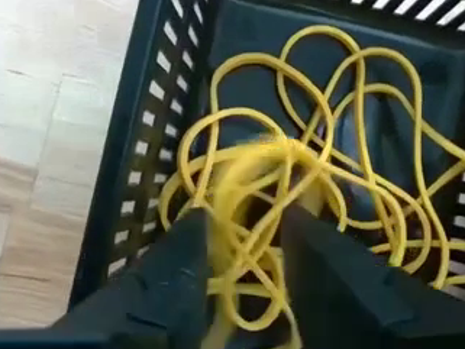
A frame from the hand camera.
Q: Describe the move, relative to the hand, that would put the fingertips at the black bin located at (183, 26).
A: Left 1.7 centimetres, then up 4.4 centimetres, then forward 2.8 centimetres.
